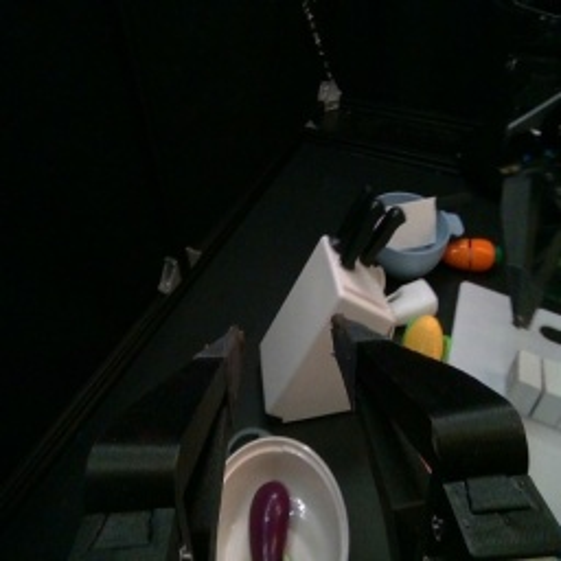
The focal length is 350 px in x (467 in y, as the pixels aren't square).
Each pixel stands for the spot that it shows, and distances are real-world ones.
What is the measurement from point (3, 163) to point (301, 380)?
305 millimetres

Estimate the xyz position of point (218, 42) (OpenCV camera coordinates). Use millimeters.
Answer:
(-94, -268, 505)

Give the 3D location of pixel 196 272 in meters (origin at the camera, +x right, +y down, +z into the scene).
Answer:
(-0.130, -0.012, 0.522)

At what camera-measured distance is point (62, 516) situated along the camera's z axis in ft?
1.094

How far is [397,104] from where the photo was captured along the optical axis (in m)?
0.858

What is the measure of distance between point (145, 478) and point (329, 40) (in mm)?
931

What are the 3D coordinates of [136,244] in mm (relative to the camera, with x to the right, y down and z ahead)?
(-184, -38, 436)

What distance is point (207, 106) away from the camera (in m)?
0.509

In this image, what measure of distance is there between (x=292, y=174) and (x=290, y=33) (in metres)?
0.210

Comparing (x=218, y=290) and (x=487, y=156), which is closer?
(x=218, y=290)

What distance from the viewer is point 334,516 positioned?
28.5 centimetres

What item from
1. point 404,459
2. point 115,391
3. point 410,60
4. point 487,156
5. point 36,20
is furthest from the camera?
point 410,60

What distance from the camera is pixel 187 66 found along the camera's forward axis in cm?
46.1

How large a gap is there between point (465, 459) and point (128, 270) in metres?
0.430

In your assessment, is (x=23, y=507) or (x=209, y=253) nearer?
(x=23, y=507)

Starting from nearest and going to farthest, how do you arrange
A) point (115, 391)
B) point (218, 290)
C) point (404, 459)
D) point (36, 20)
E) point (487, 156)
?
point (404, 459) < point (36, 20) < point (115, 391) < point (218, 290) < point (487, 156)

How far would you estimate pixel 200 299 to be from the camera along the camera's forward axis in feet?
1.642

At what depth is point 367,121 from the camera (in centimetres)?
81.4

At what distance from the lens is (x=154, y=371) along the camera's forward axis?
42.9cm

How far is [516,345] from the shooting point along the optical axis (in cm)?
42.2

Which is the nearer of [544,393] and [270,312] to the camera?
[544,393]

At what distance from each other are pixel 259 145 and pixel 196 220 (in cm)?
19.8

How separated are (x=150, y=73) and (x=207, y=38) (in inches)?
4.57
